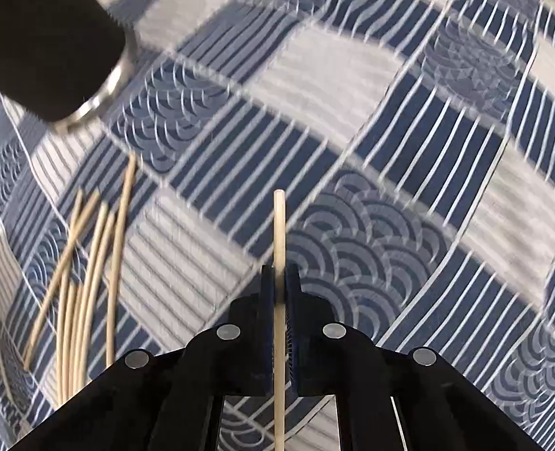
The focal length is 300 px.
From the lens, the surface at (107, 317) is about 17.1 cm away.
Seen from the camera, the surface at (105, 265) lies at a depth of 17.5 cm.
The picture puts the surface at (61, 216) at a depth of 19.1 cm.
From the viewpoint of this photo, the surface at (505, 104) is 13.9 cm away.
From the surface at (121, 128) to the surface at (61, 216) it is 8.7 cm.
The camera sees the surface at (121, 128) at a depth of 18.8 cm.
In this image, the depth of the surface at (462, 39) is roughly 14.7 cm.
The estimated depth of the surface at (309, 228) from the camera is 15.6 cm.
